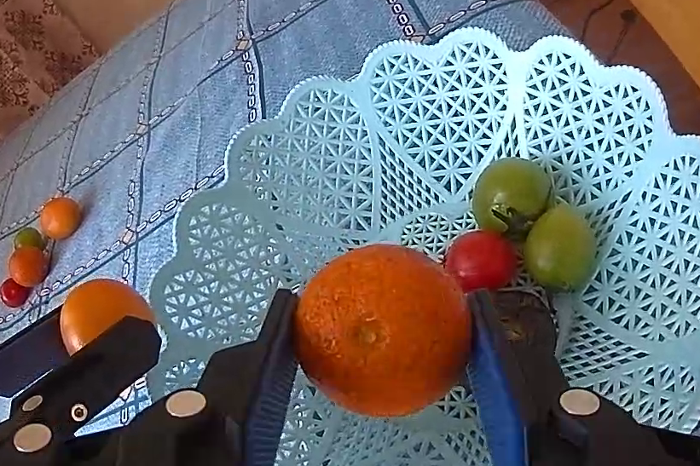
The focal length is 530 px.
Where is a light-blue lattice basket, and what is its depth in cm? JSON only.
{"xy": [381, 156], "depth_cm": 25.4}
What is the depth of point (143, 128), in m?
0.45
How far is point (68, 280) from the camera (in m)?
0.37
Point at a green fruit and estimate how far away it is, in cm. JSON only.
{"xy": [561, 244], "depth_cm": 18.1}
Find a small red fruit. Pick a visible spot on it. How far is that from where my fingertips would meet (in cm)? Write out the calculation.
Where the fingertips would meet: at (382, 319), depth ≈ 12.9 cm
Small red fruit: at (480, 260), depth ≈ 19.2 cm
Forward = object depth - fingertip depth = 19.2 - 12.9 = 6.3 cm
Right of the fingertips ≈ 3.7 cm
Down from the fingertips ≈ -0.5 cm
Total distance = √(forward² + right² + down²) = √(6.3² + 3.7² + (-0.5)²) = 7.3 cm
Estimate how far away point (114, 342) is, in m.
0.14
